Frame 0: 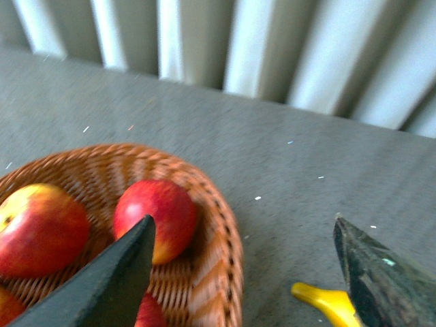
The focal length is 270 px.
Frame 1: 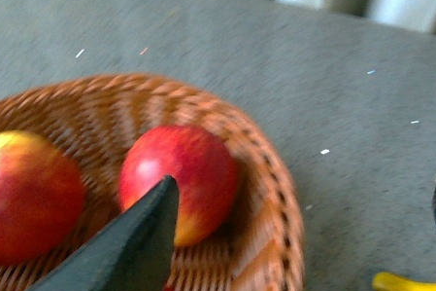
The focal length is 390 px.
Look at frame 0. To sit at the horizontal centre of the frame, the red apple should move right.
